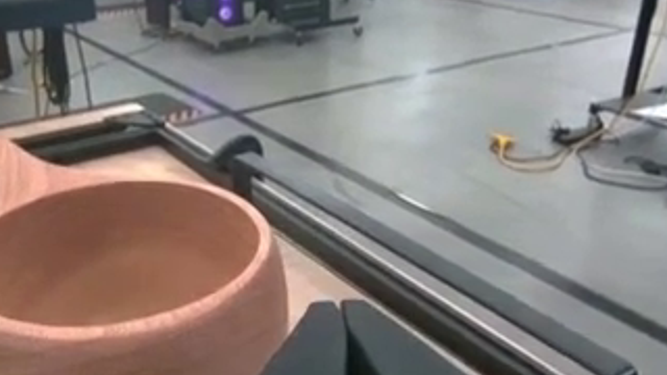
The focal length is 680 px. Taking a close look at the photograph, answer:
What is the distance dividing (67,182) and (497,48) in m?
4.33

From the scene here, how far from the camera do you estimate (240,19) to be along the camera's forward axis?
425.8 centimetres

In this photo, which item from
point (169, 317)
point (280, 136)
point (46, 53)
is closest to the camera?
point (169, 317)

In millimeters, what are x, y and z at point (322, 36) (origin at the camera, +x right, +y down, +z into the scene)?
(-90, -1022, 4623)

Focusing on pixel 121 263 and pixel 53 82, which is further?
pixel 53 82

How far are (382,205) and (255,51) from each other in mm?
2191

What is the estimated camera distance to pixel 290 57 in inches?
163.68

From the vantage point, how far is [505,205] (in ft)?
8.21

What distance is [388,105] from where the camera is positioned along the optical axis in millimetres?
3427

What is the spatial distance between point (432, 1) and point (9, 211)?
5.31 meters

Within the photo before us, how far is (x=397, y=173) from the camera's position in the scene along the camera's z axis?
8.864 feet

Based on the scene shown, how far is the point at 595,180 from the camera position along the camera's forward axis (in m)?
2.71

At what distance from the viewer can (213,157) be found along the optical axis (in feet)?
2.30

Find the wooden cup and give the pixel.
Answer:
(113, 321)

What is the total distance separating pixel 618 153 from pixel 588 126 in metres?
0.23

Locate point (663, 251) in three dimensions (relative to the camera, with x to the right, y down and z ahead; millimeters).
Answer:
(1049, 206, 2253)

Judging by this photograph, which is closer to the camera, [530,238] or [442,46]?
[530,238]

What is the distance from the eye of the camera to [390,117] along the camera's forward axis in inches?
127.75
